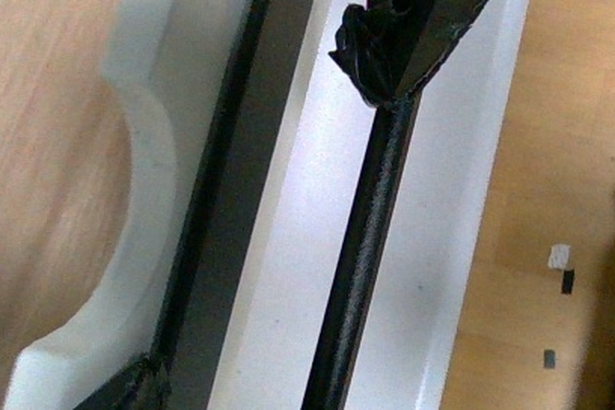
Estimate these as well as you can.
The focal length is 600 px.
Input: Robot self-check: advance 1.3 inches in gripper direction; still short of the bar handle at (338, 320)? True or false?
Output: False
